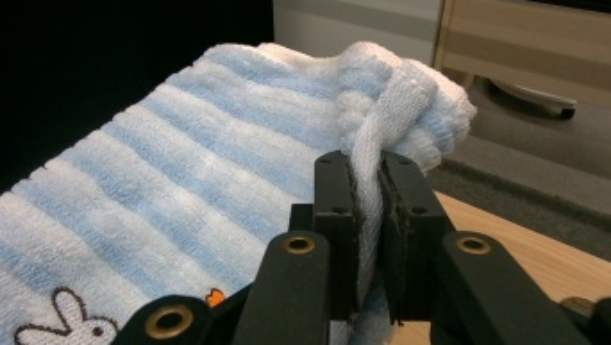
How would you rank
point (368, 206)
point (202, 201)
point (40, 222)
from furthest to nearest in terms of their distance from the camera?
point (202, 201), point (40, 222), point (368, 206)

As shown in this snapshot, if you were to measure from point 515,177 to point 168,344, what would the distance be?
150.9 cm

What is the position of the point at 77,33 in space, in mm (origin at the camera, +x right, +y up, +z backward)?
(-636, 391, -1106)

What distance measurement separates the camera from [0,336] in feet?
0.319

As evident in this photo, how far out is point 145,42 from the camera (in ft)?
4.078

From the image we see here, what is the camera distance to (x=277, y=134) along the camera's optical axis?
6.05 inches

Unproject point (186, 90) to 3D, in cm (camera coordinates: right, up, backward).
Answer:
(-5.4, 3.7, -17.8)

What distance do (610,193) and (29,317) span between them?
1611 millimetres

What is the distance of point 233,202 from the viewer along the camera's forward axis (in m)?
0.135

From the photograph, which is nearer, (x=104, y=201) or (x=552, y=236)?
(x=104, y=201)

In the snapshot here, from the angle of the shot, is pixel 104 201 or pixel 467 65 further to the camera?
pixel 467 65

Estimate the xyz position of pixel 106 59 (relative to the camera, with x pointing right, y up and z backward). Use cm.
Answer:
(-60.4, 34.3, -120.1)

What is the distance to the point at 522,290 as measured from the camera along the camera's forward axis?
56 millimetres

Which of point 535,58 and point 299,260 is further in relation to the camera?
point 535,58

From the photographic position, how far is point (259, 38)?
4.779 feet

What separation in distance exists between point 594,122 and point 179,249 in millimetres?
1956

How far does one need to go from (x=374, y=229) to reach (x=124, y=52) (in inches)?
52.27

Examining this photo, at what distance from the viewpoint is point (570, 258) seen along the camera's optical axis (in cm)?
38.8

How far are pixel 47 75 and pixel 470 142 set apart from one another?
4.792 feet

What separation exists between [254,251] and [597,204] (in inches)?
58.79

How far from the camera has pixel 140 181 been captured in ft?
0.459

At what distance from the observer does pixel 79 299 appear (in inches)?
4.22

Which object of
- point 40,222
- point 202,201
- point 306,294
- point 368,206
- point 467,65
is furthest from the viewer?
point 467,65
